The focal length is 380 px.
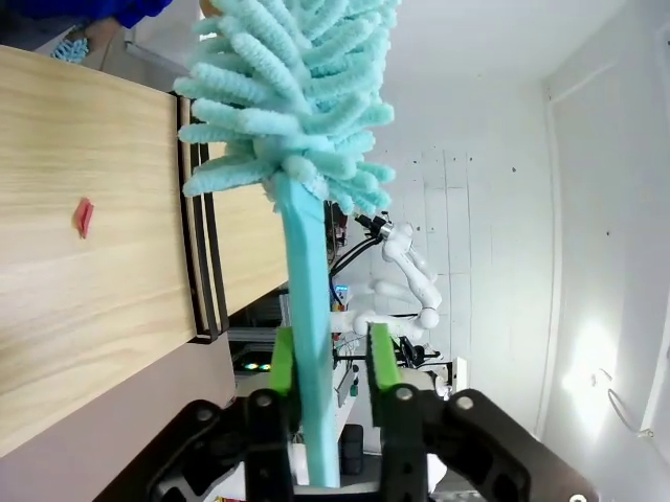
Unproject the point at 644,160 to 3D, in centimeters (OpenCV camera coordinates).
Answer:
(163.6, -51.2, 148.6)

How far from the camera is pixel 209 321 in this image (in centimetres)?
28.9

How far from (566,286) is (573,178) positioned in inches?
36.75

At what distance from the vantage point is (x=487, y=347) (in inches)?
132.39

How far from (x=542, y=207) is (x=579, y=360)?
1.34 m

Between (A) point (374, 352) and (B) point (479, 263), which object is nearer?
(A) point (374, 352)

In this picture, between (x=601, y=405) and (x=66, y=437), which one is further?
(x=601, y=405)

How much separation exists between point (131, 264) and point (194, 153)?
0.11 m

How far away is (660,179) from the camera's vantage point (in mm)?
1362

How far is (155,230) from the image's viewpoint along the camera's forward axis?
0.25m

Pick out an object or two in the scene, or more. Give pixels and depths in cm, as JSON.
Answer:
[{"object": "turquoise duster", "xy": [294, 94], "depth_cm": 12.0}]

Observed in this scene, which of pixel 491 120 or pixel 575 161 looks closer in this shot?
pixel 575 161

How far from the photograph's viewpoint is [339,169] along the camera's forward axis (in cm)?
12.8

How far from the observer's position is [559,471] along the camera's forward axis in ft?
0.23

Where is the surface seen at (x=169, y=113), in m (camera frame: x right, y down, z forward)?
(-0.130, -0.112, 0.263)

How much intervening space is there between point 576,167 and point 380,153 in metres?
1.69

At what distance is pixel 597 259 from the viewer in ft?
7.32

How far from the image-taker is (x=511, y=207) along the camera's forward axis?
10.053 feet
